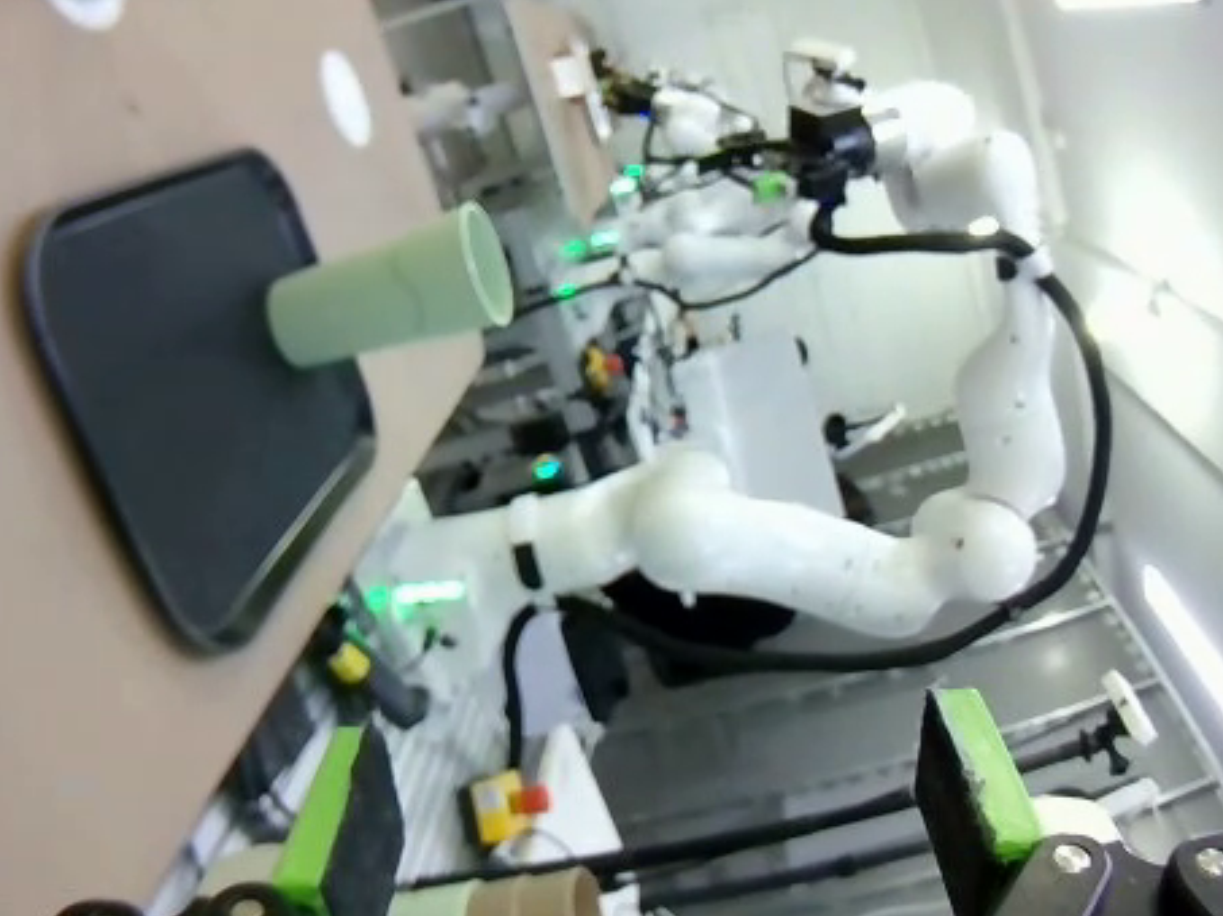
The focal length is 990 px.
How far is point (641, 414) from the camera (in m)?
2.656
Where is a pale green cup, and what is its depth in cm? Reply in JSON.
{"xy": [433, 282], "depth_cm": 64.5}
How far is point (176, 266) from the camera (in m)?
0.579
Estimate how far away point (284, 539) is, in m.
0.626
